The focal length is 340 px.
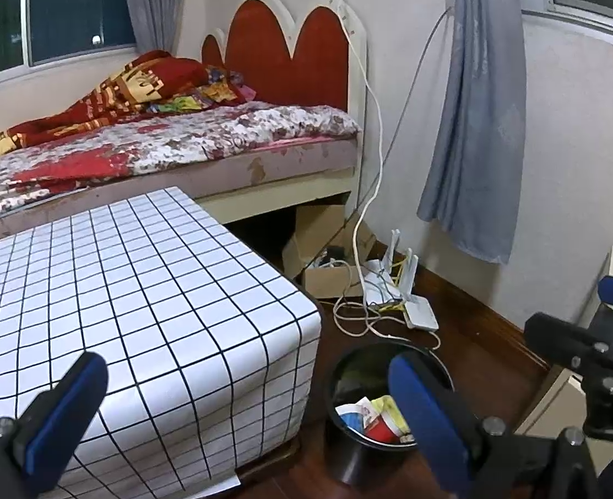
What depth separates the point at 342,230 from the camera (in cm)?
129.0

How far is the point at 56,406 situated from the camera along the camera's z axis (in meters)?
0.067

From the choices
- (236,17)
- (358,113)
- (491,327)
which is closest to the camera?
(491,327)

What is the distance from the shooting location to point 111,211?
0.613 meters

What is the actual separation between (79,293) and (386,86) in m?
1.091

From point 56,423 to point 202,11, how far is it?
98.64 inches

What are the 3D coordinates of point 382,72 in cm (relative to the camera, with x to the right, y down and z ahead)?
(28.7, -60.6, 104.3)

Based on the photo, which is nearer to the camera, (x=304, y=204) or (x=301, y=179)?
(x=301, y=179)

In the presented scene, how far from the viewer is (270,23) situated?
51.25 inches

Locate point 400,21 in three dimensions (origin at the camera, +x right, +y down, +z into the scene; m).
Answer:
(0.344, -0.740, 0.901)

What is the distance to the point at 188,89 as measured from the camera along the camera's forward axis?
140.5 cm

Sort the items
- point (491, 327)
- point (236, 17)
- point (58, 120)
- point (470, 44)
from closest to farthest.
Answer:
point (470, 44)
point (491, 327)
point (58, 120)
point (236, 17)

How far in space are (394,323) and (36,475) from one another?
102.8 cm

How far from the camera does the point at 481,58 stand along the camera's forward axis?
24.99 inches

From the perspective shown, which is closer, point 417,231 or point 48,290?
point 48,290

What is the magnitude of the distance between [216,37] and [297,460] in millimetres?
2117

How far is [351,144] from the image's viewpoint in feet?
3.793

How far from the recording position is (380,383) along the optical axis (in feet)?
2.186

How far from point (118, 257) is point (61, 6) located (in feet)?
6.933

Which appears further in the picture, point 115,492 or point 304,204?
point 304,204

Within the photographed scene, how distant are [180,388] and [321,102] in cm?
120.0

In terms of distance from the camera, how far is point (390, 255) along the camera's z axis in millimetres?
1212

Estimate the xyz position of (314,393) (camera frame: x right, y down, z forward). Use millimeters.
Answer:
(28, 350, 776)
